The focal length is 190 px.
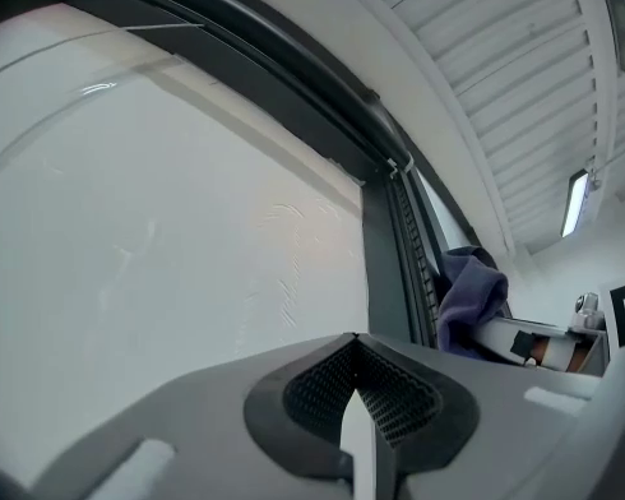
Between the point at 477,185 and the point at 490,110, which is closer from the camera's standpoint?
the point at 490,110

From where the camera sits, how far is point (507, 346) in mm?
89

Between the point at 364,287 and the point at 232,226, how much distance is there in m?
0.17

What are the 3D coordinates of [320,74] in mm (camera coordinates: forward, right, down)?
(218, 0, -248)

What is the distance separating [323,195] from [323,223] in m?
0.05

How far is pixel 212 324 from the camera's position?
13.0cm

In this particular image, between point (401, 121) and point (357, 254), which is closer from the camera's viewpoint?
point (357, 254)

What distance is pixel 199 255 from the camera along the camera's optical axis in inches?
5.72

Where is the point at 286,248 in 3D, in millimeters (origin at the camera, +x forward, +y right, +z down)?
(200, -27, -2)

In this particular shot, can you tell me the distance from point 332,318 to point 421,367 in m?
0.14

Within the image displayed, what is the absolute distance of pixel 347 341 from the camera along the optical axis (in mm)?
99

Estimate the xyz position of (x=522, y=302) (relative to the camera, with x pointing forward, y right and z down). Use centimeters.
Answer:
(153.7, 262.3, 72.5)

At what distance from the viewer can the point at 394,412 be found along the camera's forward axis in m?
0.07

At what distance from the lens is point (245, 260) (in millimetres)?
168

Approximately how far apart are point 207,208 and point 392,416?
0.641ft

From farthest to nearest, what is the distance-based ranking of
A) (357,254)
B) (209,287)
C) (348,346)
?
(357,254), (209,287), (348,346)

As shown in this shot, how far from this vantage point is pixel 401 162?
1.005ft

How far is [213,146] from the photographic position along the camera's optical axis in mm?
193

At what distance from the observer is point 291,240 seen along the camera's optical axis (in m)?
0.21

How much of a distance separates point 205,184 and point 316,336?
0.575 ft

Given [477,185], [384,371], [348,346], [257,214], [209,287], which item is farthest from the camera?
[477,185]

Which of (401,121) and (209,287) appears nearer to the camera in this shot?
(209,287)

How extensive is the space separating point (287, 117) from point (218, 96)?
0.11 meters
